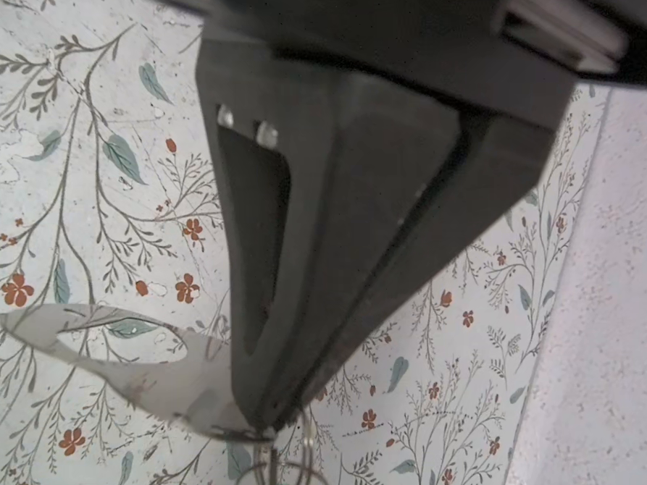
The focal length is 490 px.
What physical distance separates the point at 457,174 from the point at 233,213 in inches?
2.03

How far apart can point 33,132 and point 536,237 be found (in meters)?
0.486

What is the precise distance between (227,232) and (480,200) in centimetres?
5.7

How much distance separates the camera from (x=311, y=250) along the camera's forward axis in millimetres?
82

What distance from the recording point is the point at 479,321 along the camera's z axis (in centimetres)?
49.8

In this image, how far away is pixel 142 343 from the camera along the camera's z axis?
11.31 inches

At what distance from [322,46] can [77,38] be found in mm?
247

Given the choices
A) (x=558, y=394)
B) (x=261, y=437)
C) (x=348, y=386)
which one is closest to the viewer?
(x=261, y=437)

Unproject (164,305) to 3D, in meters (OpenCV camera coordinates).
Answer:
(-0.100, 0.037, 0.294)

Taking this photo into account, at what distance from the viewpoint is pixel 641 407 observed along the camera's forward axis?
53.1 centimetres

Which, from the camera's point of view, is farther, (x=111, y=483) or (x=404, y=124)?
(x=111, y=483)

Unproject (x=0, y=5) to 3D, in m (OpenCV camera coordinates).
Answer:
(-0.162, -0.111, 0.230)

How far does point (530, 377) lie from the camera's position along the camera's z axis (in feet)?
1.843

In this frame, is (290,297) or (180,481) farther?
(180,481)

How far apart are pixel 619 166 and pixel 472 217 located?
2.062 ft

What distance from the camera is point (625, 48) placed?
0.331 ft

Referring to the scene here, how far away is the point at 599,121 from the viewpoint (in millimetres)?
612

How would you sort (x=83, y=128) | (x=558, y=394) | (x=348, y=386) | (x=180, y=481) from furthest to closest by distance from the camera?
(x=558, y=394), (x=348, y=386), (x=180, y=481), (x=83, y=128)

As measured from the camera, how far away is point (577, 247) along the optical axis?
61.1 centimetres

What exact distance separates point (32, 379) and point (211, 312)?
11.0cm

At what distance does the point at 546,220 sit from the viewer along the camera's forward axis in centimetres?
55.6

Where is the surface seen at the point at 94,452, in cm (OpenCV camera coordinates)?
(-13.7, 11.7, 27.5)

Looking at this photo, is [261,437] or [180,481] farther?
[180,481]
